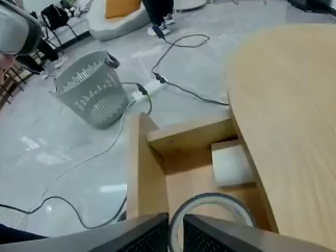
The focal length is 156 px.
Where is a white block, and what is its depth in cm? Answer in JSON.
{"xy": [232, 164], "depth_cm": 19.2}
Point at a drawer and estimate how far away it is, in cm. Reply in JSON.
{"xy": [140, 171], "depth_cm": 18.1}
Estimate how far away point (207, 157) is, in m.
0.24
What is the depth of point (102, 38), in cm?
163.3
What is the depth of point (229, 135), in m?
0.22
